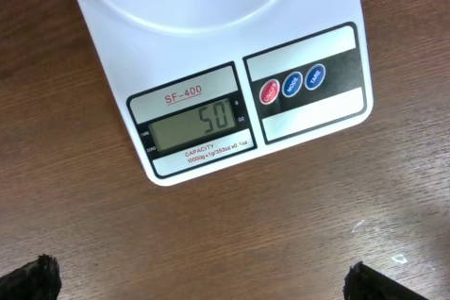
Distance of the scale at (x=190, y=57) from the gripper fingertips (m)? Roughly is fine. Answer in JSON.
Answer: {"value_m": 0.13}
